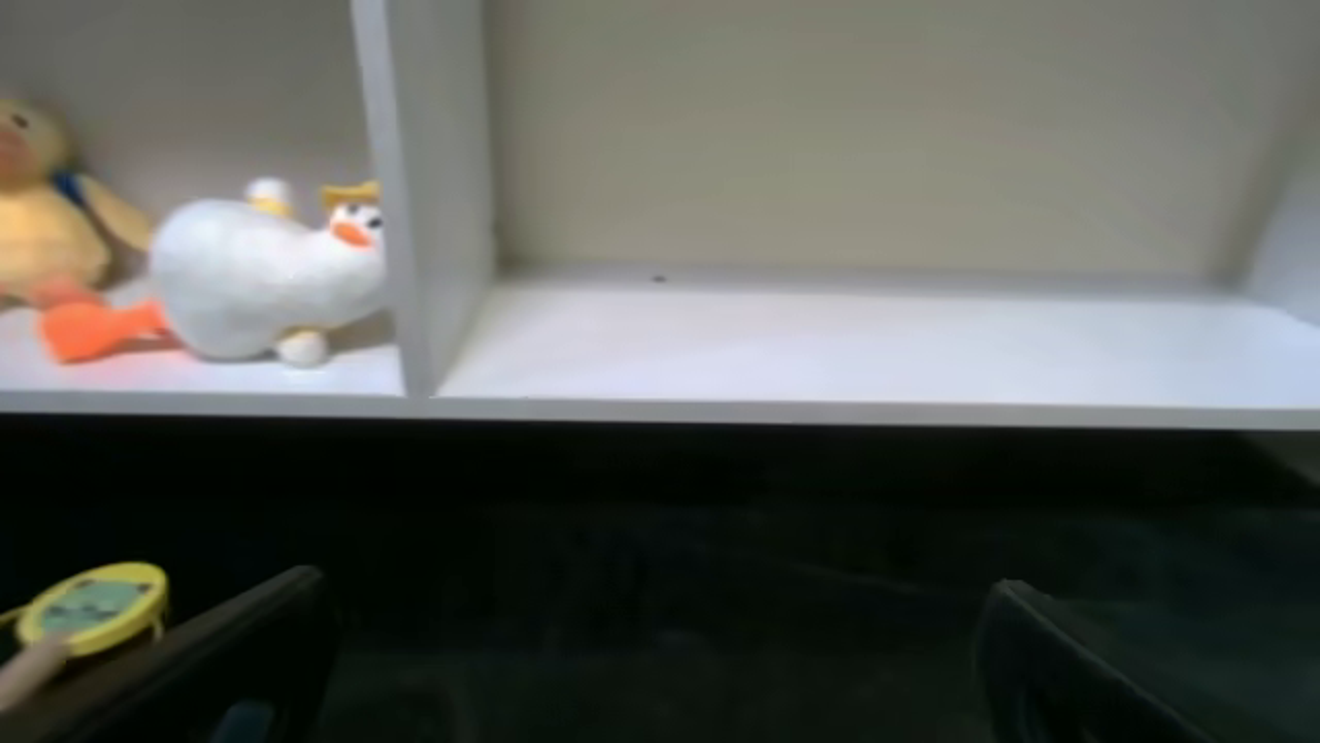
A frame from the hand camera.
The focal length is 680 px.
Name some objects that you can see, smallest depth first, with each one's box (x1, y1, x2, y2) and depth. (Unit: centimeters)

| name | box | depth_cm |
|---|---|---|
| white plush duck | [43, 180, 386, 367] | 31.6 |
| yellow plush toy | [0, 99, 153, 310] | 36.8 |

